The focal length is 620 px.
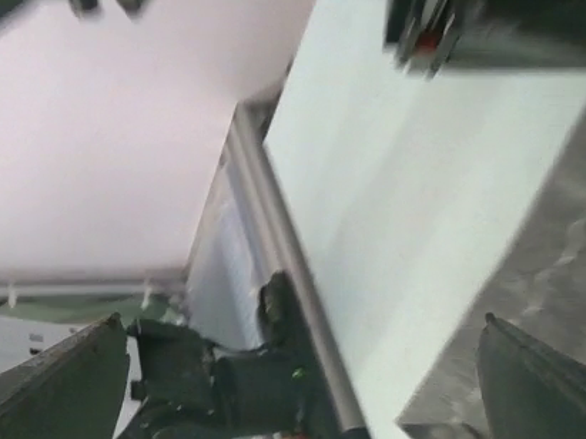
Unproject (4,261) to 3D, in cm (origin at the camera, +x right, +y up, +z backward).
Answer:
(-34.7, -5.1, -74.5)

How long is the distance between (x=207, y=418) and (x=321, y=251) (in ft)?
0.488

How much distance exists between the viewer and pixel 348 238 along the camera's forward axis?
1.429 ft

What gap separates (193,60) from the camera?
0.607m

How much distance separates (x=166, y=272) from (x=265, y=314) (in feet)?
1.103

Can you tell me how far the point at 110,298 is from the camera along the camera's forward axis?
800 millimetres

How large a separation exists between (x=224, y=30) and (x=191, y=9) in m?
0.038

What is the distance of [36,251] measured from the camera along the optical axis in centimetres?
74.6

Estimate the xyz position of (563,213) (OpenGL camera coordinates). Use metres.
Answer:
(0.114, 0.003, -0.257)

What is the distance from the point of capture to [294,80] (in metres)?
0.527

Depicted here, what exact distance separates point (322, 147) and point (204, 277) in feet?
1.066

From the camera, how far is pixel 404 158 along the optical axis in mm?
376

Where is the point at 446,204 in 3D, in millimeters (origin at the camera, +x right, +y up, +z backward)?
(84, 8, -336)

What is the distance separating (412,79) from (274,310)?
0.768 ft

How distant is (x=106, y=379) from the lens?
0.130 metres

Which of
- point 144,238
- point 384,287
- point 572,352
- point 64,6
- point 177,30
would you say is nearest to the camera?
point 572,352

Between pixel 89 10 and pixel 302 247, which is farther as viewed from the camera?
pixel 302 247

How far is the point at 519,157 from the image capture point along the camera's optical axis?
0.288 m

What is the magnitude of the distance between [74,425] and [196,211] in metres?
0.662

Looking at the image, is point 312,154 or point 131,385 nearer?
point 131,385

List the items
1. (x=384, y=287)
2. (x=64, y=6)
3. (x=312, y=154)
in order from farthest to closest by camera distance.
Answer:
(x=64, y=6)
(x=312, y=154)
(x=384, y=287)

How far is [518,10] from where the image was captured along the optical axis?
20.1 cm

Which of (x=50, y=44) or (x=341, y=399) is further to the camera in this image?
(x=50, y=44)
